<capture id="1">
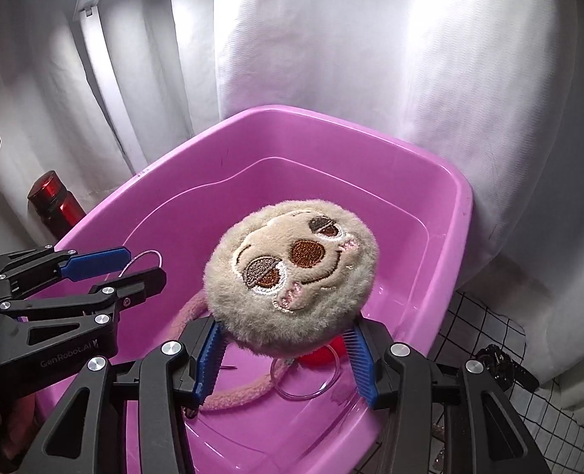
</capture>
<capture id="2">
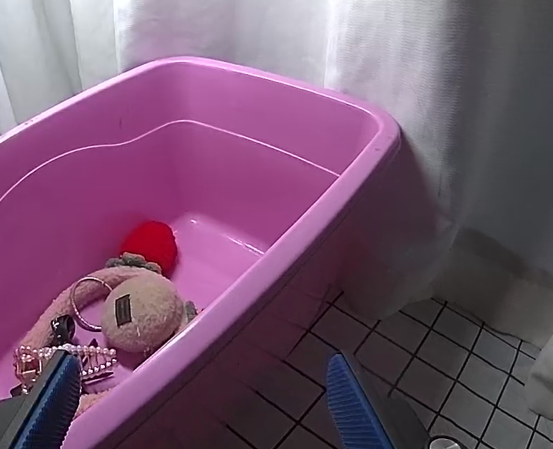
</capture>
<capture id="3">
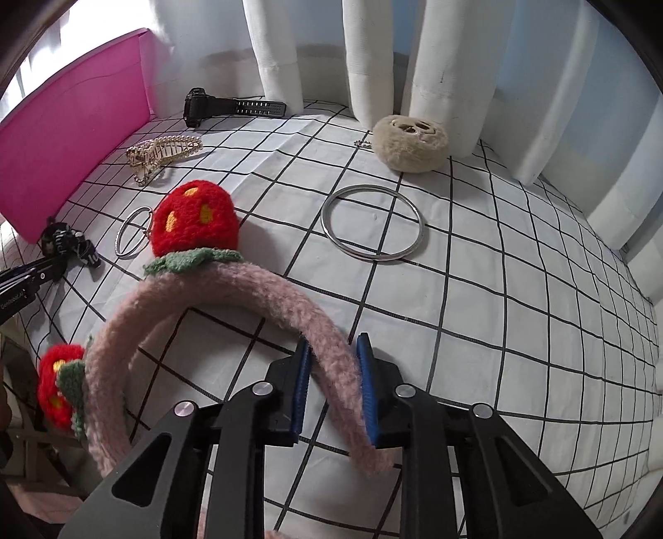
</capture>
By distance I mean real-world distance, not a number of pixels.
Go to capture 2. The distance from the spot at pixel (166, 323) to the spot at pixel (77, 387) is 24.8 centimeters.
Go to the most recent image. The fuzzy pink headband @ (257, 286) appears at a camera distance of 11.4 centimeters.
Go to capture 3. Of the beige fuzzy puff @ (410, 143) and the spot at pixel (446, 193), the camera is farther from the spot at pixel (446, 193).
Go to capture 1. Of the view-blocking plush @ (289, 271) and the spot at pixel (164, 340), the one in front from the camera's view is the view-blocking plush @ (289, 271).
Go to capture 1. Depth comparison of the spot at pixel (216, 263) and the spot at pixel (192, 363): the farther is the spot at pixel (216, 263).
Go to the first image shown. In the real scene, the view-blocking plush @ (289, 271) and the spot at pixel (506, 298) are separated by 36.1 centimeters, point to point.
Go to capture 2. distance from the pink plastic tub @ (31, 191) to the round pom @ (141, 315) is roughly 14.5 centimeters
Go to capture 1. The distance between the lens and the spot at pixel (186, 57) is 30.4 centimeters.
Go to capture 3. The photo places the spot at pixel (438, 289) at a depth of 14.9 centimeters.
